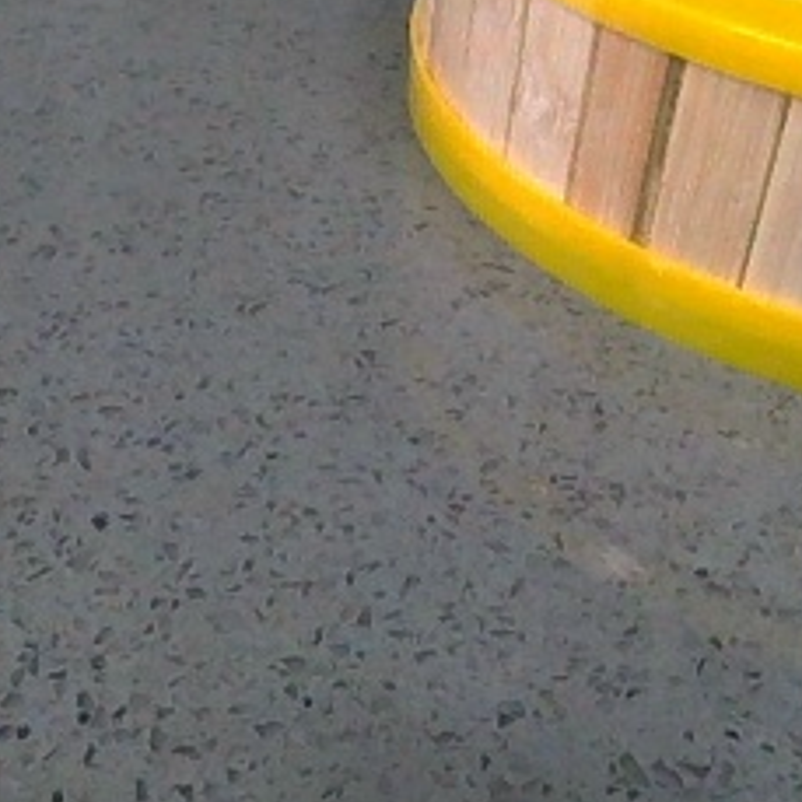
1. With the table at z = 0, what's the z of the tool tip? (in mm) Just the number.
74
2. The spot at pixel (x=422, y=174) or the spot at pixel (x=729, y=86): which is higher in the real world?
spot at pixel (x=729, y=86)
